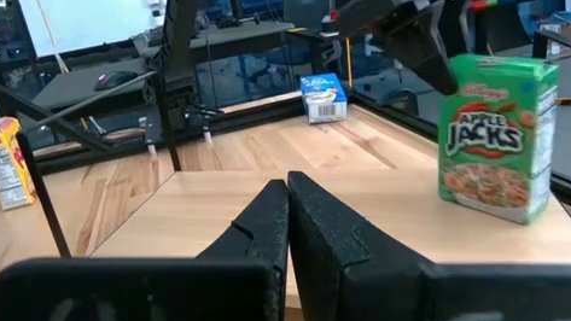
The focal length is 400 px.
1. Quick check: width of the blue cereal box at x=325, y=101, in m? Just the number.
0.078
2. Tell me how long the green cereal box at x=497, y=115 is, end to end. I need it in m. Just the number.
0.131
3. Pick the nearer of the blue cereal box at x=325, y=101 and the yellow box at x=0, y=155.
yellow box
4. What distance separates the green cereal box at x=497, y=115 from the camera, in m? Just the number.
0.310
